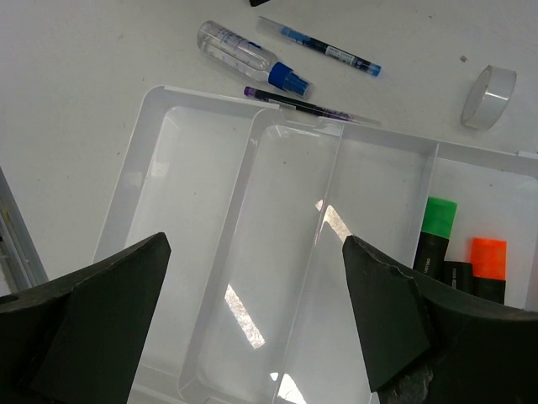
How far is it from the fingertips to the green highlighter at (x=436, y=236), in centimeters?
approximately 19.2 centimeters
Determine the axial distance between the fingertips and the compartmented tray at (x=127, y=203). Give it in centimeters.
approximately 13.1 centimeters
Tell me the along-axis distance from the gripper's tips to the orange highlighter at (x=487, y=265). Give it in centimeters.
approximately 5.0 centimeters
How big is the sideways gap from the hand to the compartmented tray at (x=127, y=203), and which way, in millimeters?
139 millimeters to the left
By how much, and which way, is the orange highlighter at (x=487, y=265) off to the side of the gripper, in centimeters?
18.4 centimeters to the right
